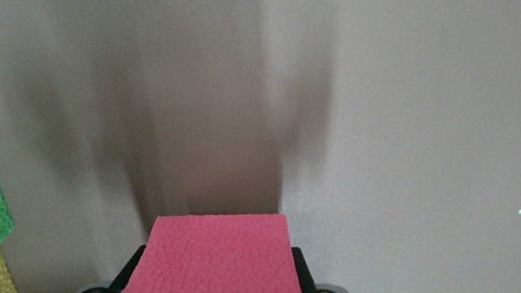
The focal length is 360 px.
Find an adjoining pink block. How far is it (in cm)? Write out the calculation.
Pixel: (211, 291)
Endpoints: (127, 286), (299, 286)
Size in the image = 299 - 127 = 172 px
Actual size ~ 5.6 cm
Depth = focal length * actual size / size in the image = 360 * 5.6 / 172 = 11.7 cm
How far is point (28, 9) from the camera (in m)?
0.141
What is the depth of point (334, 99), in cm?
15.9
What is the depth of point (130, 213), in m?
0.173
